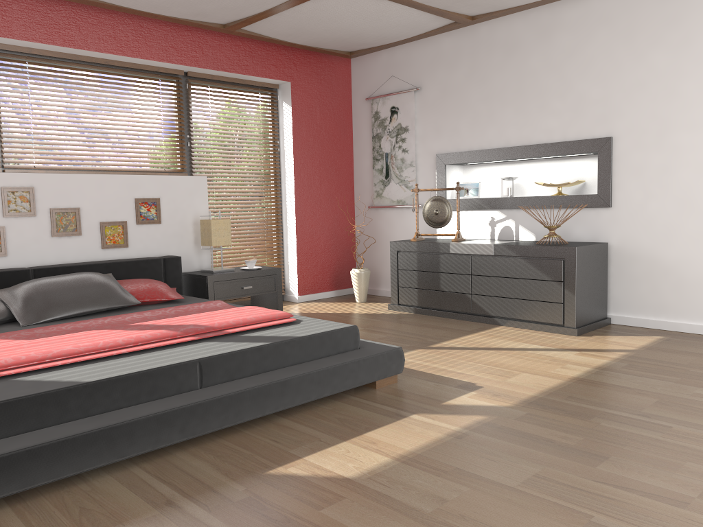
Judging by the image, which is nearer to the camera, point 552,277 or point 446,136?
point 552,277

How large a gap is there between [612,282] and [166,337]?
10.7 feet

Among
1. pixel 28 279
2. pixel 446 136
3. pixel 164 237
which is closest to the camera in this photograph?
pixel 28 279

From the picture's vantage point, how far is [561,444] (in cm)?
230

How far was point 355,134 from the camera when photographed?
6.30 metres

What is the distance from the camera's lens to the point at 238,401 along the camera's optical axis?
8.05 feet

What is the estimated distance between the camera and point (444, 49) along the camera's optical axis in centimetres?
541

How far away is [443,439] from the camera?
2.38 m

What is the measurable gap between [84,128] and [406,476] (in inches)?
152

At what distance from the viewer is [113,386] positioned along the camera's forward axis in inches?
88.7

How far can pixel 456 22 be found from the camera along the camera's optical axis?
494cm

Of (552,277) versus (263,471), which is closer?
(263,471)

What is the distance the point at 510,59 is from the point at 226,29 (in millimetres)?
2313

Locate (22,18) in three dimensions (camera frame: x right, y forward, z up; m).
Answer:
(-2.24, 4.14, 1.67)

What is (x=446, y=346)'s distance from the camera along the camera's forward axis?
3.94 m

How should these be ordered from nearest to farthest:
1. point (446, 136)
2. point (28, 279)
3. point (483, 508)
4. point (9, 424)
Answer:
point (483, 508) < point (9, 424) < point (28, 279) < point (446, 136)

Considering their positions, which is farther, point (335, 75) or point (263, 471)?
point (335, 75)

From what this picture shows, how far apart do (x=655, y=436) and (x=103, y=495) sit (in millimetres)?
2019

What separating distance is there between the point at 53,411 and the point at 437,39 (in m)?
4.56

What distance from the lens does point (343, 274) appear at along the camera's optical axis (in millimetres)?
6334

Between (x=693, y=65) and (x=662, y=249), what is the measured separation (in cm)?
123

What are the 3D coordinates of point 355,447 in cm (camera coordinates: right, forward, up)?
(2, 232, -70)

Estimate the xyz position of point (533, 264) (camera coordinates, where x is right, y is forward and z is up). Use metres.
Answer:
(1.30, 4.33, -0.01)
